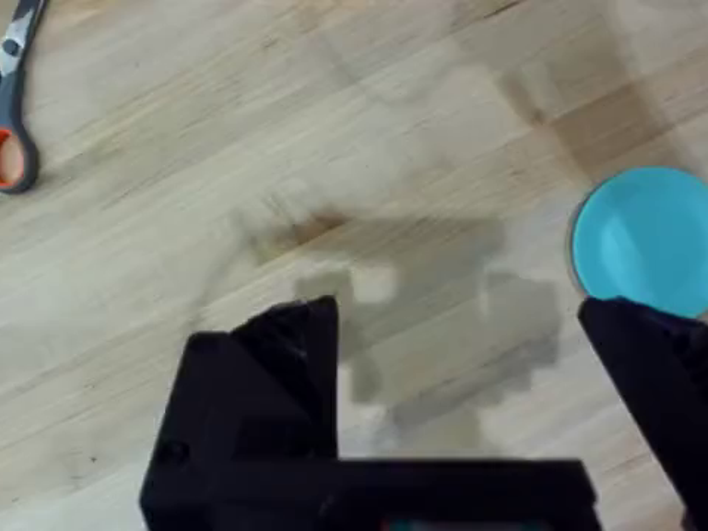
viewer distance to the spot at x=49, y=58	0.407 m.
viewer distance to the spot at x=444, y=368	0.399 m.
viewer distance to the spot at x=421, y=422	0.398 m.
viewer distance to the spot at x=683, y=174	0.393 m.
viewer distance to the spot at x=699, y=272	0.392 m.
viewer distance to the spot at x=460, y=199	0.402 m.
